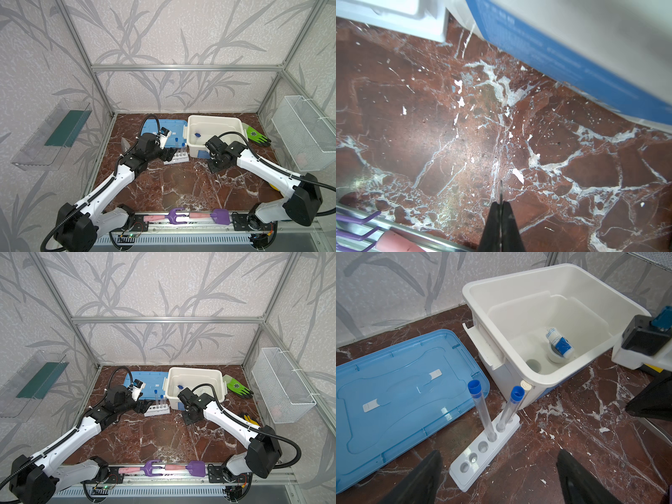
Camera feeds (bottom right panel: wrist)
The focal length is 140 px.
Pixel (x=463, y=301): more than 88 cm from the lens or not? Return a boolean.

False

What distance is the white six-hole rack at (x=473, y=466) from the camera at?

Approx. 23 cm

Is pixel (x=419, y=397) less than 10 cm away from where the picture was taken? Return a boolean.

False

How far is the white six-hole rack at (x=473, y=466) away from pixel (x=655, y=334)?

Approx. 28 cm

